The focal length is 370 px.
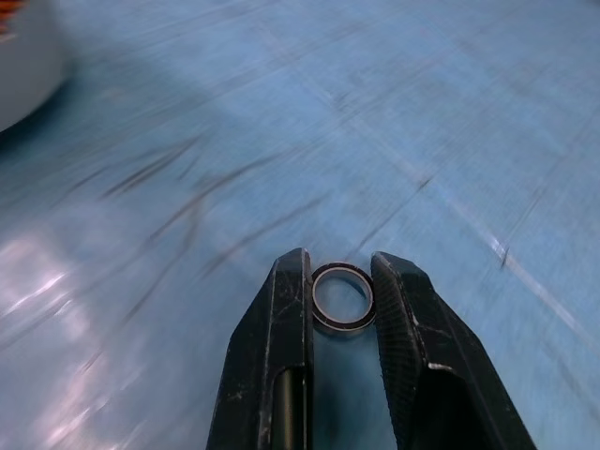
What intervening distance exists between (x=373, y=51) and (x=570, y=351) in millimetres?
155

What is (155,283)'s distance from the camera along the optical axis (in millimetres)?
103

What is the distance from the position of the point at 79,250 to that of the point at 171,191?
32mm

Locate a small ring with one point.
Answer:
[341,298]

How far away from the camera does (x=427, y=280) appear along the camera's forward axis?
0.079 meters

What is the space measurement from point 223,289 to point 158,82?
0.296 feet

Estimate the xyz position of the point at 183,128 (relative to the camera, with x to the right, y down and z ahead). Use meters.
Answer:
(-0.041, -0.036, 0.135)

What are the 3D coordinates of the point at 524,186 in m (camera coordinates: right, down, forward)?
(0.097, -0.017, 0.156)

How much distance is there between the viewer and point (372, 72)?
6.97 inches

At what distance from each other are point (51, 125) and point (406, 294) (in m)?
0.125

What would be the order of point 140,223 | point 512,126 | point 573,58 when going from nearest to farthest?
point 140,223 → point 512,126 → point 573,58

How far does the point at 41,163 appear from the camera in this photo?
11.5 centimetres

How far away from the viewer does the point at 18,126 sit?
0.391 ft

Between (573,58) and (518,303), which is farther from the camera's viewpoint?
(573,58)

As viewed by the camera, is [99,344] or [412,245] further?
[412,245]

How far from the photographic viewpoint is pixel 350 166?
0.461ft

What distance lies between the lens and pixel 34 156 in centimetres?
11.6

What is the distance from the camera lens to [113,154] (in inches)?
4.85
